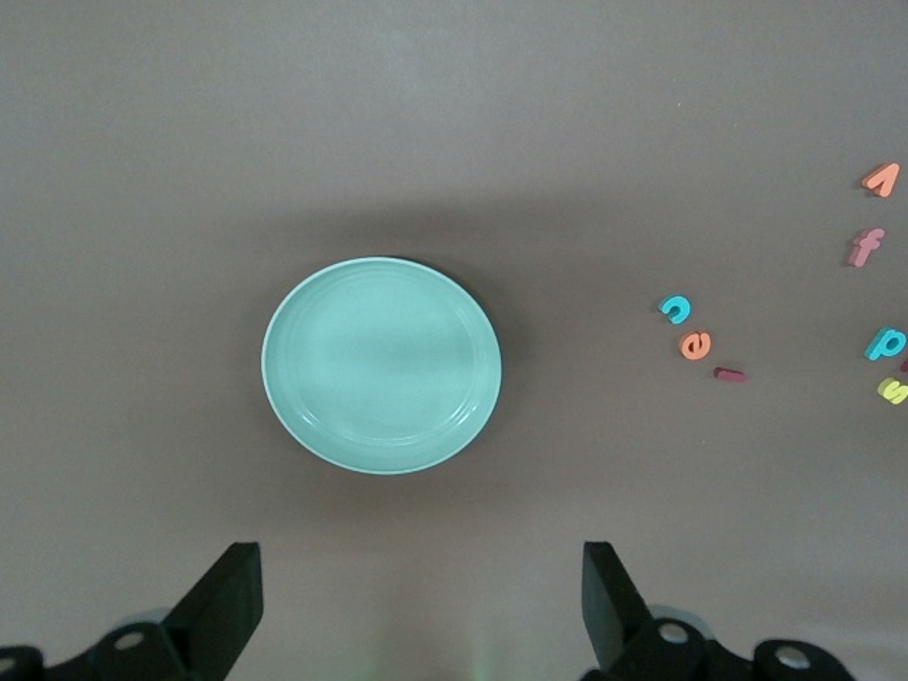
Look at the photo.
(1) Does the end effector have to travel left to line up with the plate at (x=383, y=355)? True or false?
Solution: true
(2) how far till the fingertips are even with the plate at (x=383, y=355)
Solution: Approx. 31.0 centimetres.
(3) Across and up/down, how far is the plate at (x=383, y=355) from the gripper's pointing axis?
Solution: 5.4 centimetres to the left; 2.8 centimetres up.
